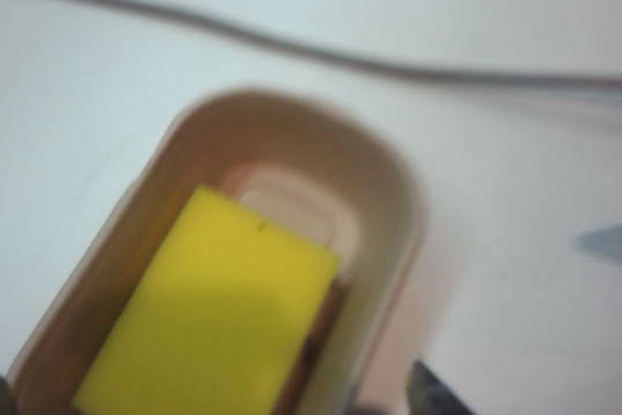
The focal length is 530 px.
- side shift to align with the sponge at (188,371): 1.9 centimetres to the left
- remaining stroke from fingertips to the rounded beige container at (290,158): 16.8 centimetres
- jaw tips to the sponge at (188,371) forward along the gripper's axis: 7.9 centimetres
- sideways alignment to the rounded beige container at (290,158): 2.3 centimetres to the right
